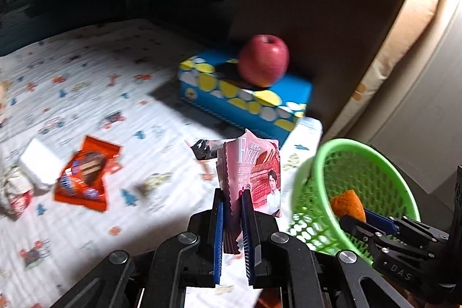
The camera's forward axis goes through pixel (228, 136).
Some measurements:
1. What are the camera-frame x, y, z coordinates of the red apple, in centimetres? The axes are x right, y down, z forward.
(5.2, -12.0, 32.1)
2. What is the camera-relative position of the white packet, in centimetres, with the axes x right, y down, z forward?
(-24.3, 2.6, 20.7)
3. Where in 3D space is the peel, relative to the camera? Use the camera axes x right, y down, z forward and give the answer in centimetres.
(13.0, 6.7, 21.2)
